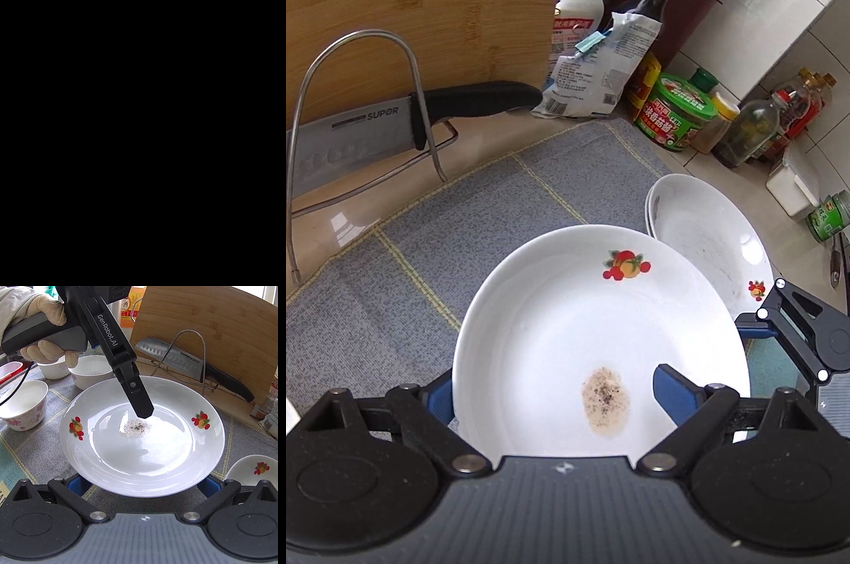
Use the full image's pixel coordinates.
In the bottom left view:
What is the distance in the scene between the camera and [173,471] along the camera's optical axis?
134 mm

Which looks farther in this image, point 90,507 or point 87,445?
point 87,445

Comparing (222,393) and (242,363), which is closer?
(242,363)

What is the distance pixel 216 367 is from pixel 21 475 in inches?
16.02

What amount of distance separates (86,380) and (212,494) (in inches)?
11.29

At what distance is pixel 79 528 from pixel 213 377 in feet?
1.098

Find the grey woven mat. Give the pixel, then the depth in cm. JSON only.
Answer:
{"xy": [243, 433], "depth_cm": 27.4}

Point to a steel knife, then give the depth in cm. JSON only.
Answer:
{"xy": [184, 358], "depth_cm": 31.5}

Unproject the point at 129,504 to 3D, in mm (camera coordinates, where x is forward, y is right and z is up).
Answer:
(170, -12, -93)

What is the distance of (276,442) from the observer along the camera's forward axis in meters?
0.254

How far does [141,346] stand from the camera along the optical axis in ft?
1.162

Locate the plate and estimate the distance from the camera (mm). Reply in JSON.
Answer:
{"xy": [142, 453], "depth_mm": 153}

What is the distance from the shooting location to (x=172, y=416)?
0.188 meters

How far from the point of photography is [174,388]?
0.201m

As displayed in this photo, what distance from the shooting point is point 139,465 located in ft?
0.470

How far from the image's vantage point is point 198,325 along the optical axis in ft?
0.927

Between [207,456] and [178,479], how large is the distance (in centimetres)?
3.4

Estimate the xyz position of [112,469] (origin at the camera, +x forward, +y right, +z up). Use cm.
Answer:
(13.8, -2.4, -3.9)

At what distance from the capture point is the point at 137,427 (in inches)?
6.91

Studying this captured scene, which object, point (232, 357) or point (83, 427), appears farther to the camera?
point (232, 357)
